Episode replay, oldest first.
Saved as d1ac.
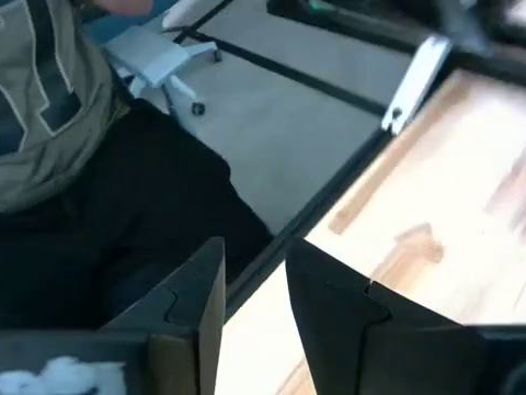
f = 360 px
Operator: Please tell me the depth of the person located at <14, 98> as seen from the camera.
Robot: 510 mm
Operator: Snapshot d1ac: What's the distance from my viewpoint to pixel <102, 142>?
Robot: 629 mm
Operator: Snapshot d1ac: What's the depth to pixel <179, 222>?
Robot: 577 mm
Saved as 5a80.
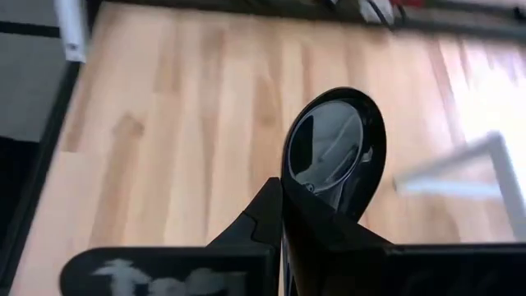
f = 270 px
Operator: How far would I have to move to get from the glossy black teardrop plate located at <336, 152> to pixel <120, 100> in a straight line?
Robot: 316 mm
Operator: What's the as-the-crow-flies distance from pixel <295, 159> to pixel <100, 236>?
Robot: 267 mm
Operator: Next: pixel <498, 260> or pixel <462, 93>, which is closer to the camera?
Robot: pixel <498, 260>
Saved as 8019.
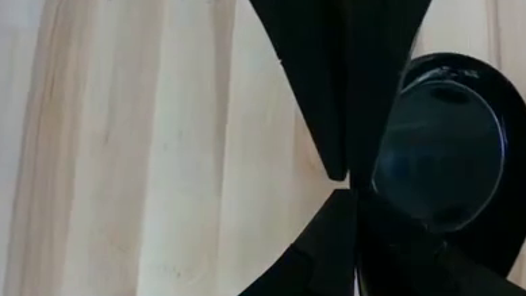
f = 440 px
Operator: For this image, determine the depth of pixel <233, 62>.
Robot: 295 mm
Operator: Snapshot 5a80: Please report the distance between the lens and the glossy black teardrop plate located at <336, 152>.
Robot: 125 mm
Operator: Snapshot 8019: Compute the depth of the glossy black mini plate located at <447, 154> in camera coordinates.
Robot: 120 mm
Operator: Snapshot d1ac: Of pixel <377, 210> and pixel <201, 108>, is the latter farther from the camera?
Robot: yes
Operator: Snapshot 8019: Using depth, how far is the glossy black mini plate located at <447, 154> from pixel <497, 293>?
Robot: 69 mm
